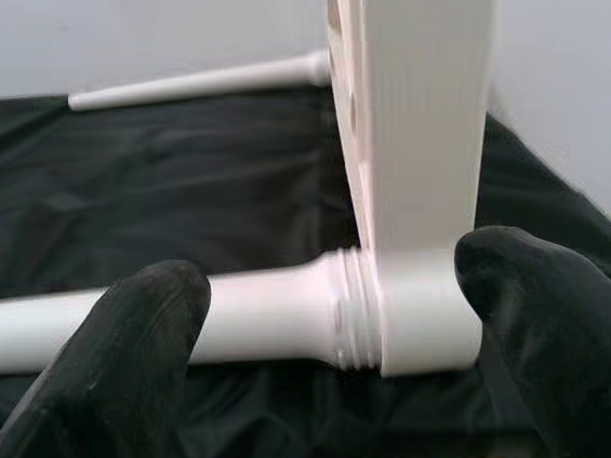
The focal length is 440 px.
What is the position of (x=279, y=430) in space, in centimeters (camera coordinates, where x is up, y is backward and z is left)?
(-7.9, -17.2, 1.0)

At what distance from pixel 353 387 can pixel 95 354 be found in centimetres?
14.3

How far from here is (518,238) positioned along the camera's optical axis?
8.8 cm

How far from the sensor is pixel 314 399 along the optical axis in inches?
7.19

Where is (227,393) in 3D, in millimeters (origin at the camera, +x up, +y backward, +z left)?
(-70, -184, 33)

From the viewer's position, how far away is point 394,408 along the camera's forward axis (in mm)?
180

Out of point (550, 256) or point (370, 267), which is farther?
point (370, 267)

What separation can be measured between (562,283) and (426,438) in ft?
0.411

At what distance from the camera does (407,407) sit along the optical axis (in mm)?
181

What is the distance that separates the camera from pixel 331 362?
0.184m

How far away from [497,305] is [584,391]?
0.078 ft

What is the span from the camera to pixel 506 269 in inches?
3.25

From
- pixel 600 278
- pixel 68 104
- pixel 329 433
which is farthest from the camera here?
pixel 68 104

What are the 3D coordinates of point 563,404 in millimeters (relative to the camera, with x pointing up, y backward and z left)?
(-27, -68, -40)

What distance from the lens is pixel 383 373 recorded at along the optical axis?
0.181m

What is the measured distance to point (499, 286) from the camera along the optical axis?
8.5cm

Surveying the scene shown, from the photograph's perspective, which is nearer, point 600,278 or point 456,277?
point 600,278

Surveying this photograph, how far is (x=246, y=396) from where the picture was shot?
0.601 feet

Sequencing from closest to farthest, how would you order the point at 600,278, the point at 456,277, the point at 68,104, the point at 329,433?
the point at 600,278, the point at 456,277, the point at 329,433, the point at 68,104

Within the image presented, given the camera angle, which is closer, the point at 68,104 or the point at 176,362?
the point at 176,362

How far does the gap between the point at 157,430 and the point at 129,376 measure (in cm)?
1.3

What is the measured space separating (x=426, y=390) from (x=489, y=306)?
0.366 ft
